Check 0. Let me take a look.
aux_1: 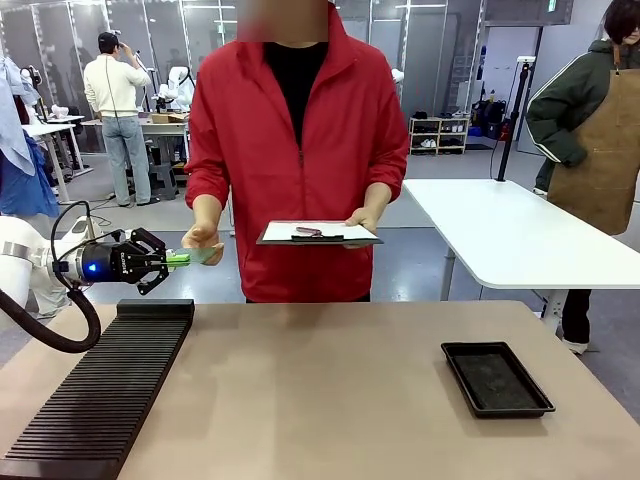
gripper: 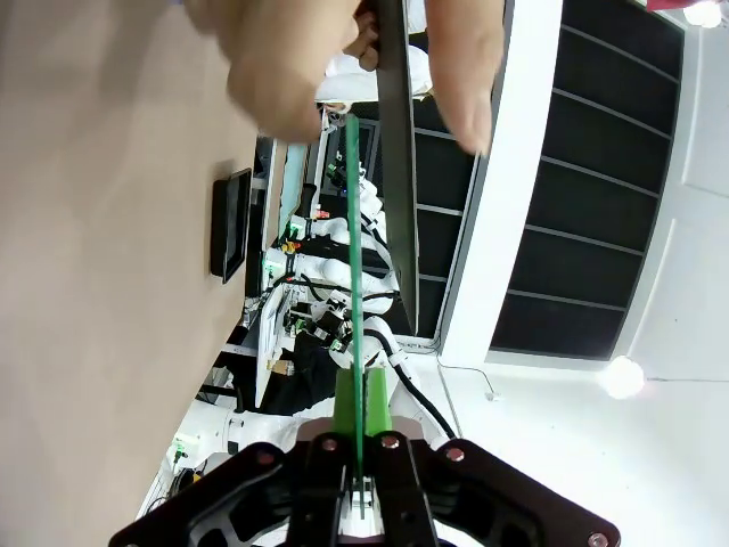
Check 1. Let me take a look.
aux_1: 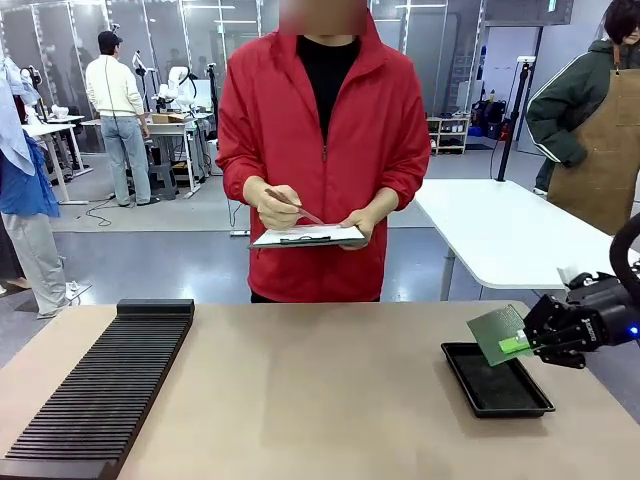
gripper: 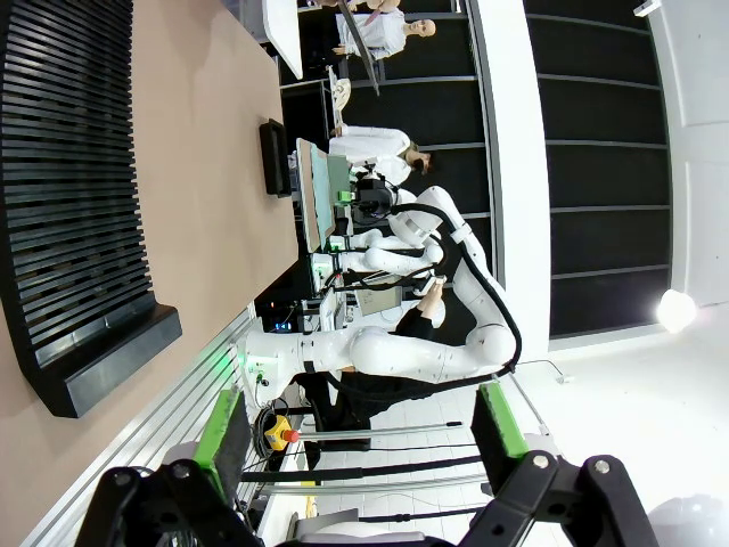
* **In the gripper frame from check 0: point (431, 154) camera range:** 4.642 meters
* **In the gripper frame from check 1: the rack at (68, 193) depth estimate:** 0.250 meters
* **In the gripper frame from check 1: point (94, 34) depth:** 0.258 meters
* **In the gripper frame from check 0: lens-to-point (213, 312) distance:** 0.734 meters
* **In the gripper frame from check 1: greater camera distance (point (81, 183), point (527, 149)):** point (527, 149)
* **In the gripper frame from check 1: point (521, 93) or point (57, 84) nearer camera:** point (57, 84)
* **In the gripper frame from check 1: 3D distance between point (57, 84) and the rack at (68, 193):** 0.087 meters
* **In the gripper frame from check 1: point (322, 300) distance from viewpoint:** 2.234 meters
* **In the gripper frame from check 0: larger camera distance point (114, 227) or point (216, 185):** point (216, 185)
